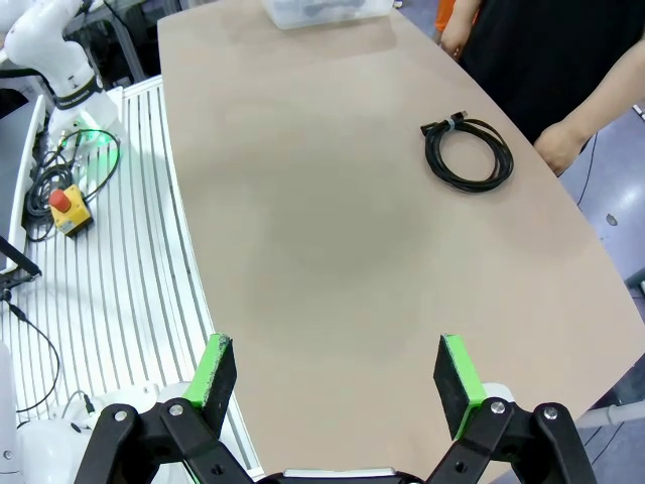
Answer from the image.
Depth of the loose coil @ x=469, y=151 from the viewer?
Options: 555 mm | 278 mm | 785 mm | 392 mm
555 mm
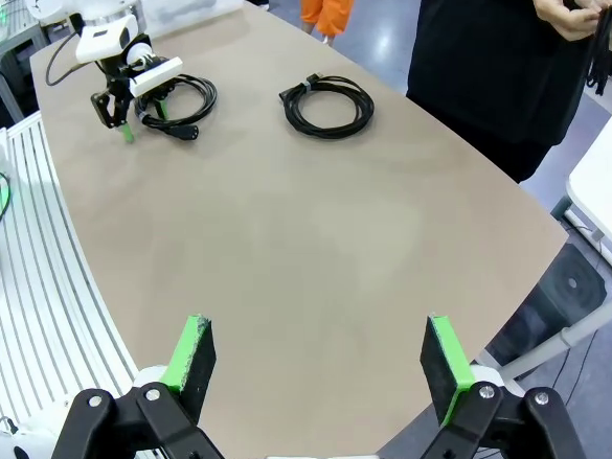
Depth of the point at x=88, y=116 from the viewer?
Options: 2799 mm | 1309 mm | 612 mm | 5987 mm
612 mm
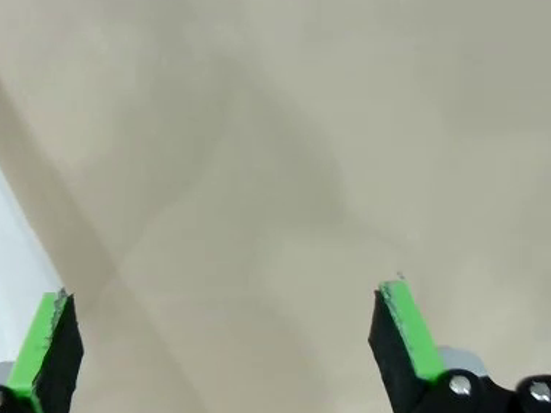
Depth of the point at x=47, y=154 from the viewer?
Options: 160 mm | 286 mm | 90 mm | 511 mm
286 mm
